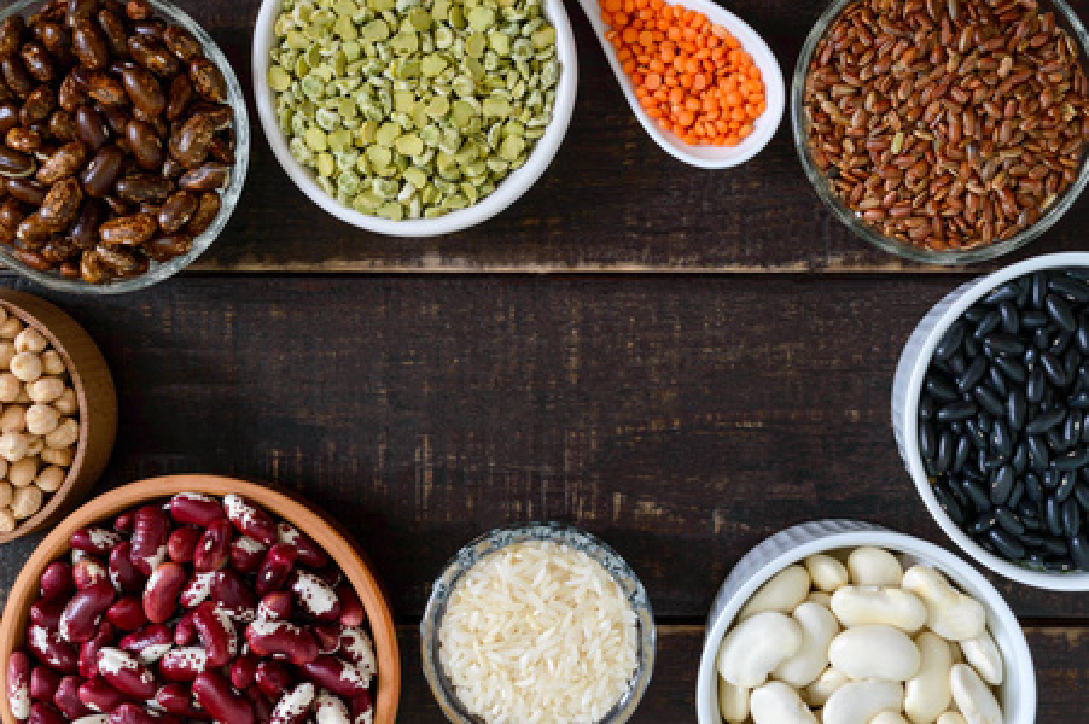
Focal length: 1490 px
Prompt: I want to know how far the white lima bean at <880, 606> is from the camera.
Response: Approx. 35.4 cm.

